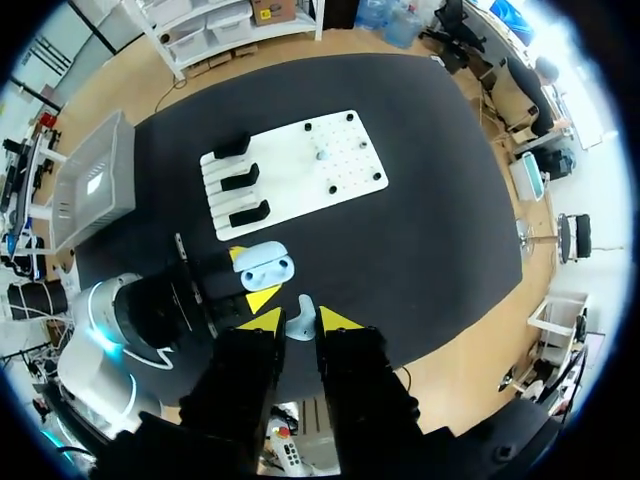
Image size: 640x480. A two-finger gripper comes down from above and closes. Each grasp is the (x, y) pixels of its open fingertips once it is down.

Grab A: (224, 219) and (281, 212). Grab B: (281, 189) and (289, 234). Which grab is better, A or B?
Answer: A

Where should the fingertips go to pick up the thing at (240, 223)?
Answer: [[248, 203], [256, 229]]

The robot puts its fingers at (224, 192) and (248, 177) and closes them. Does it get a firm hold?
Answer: No

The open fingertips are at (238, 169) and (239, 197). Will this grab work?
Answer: Yes

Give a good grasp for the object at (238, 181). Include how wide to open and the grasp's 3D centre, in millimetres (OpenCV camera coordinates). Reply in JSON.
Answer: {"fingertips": [[239, 170], [246, 193]], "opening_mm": 41, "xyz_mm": [-102, -81, 317]}

